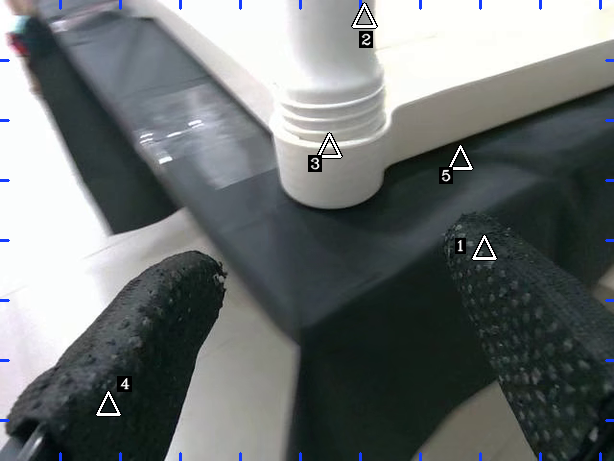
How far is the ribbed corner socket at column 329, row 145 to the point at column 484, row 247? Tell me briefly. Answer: They're about 8.8 cm apart.
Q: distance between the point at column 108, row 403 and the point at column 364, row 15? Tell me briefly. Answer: Best guess: 13.7 cm.
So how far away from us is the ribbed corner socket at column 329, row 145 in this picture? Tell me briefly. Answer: It's roughly 15.7 cm from the lens.
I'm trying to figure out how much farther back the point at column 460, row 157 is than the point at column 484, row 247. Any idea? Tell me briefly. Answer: 12.6 cm more distance.
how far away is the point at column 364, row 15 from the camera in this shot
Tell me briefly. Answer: I'd estimate 13.7 cm.
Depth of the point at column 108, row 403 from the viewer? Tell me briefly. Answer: Depth: 5.5 cm.
